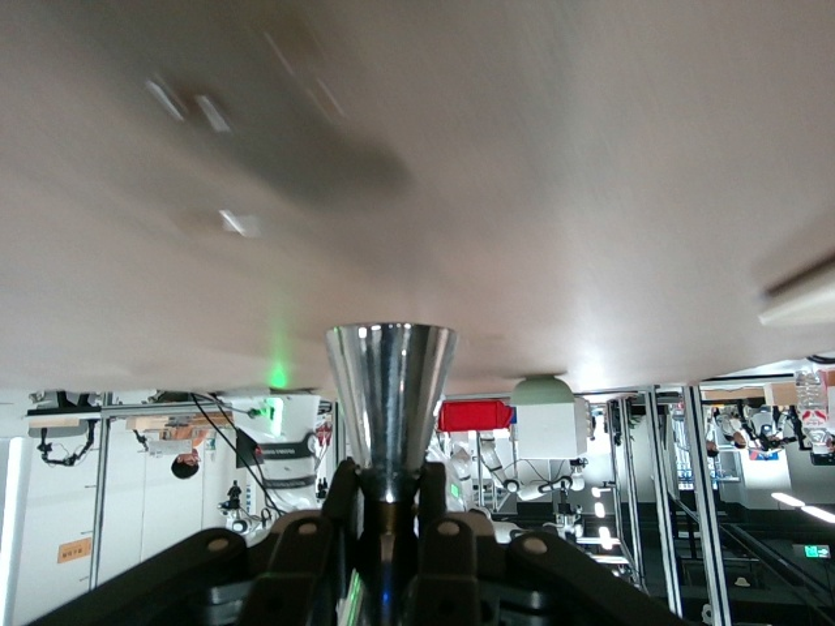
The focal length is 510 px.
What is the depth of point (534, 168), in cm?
14.3
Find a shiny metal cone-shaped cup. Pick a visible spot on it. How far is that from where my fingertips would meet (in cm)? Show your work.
Where the fingertips would meet: pixel (389, 509), depth ≈ 16.4 cm
Shiny metal cone-shaped cup: pixel (389, 365), depth ≈ 14.0 cm
Forward = object depth − fingertip depth = 14.0 − 16.4 = -2.4 cm
Right of the fingertips ≈ 0.1 cm
Down from the fingertips ≈ -4.9 cm
Straight-line distance = √(forward² + right² + down²) = √((-2.4)² + 0.1² + (-4.9)²) = 5.5 cm
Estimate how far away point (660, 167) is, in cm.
14.4
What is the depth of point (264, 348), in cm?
46.3
